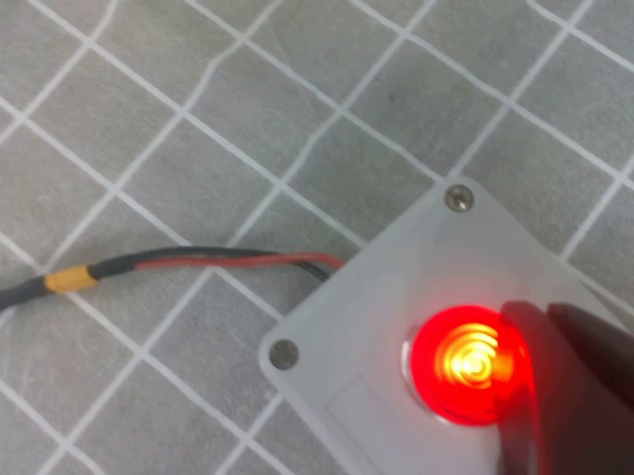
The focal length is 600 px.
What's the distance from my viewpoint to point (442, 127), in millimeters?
I'd estimate 229 millimeters.
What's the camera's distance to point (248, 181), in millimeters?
I'd say 229 millimeters.
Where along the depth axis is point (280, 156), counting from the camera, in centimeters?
It's roughly 23.0 centimeters from the lens.
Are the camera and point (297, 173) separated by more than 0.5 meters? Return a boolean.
False
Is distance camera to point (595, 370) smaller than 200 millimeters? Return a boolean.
True
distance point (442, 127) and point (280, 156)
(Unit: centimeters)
My estimate is 6.3 centimeters.
